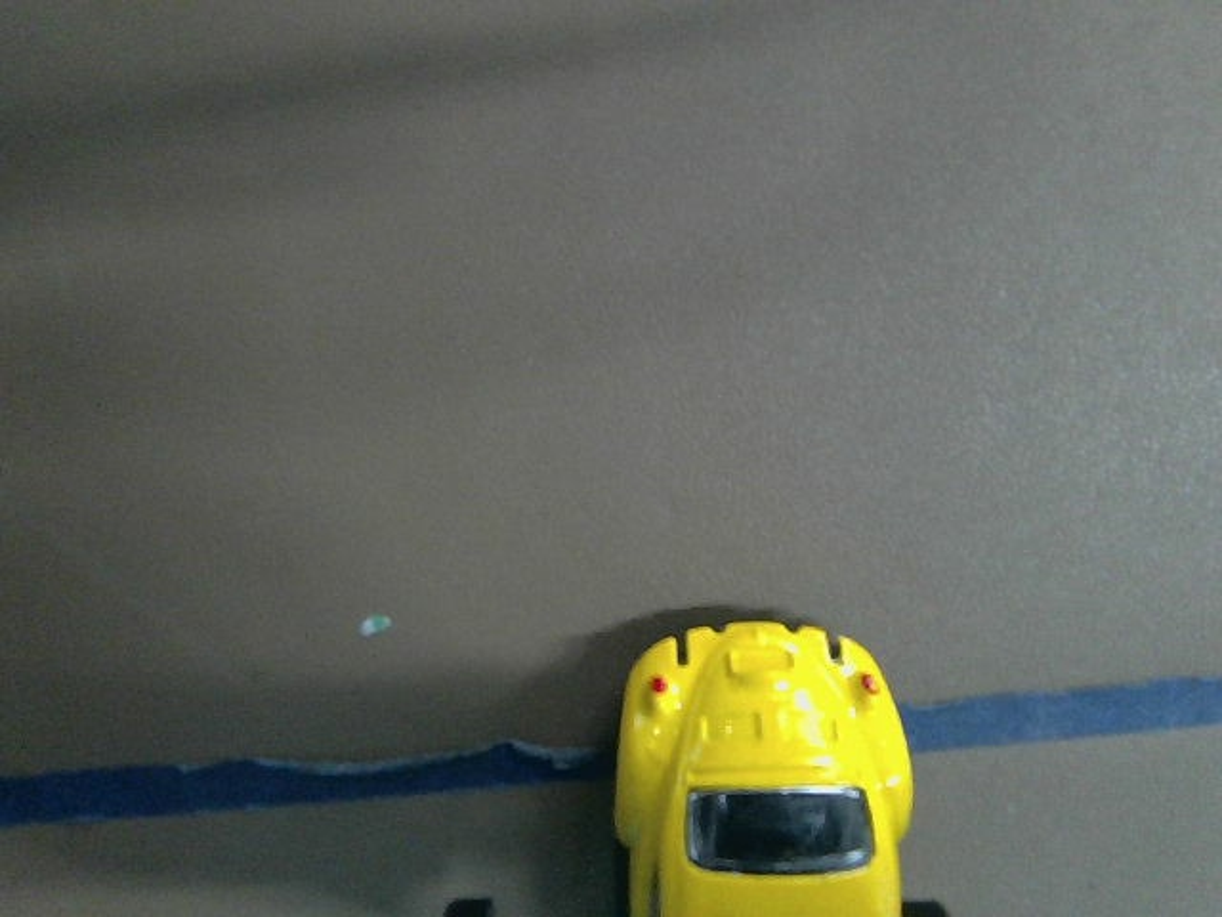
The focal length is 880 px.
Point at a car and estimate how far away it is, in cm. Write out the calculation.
Pixel: (760, 759)
Edge pixels: (617, 768), (909, 768)
Apparent size = 909 − 617 = 292 px
Actual size ≈ 4.4 cm
Depth = focal length × actual size / apparent size = 880 × 4.4 / 292 = 13.3 cm
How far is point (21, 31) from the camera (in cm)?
14.0
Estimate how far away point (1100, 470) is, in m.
0.155
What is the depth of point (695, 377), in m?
0.151
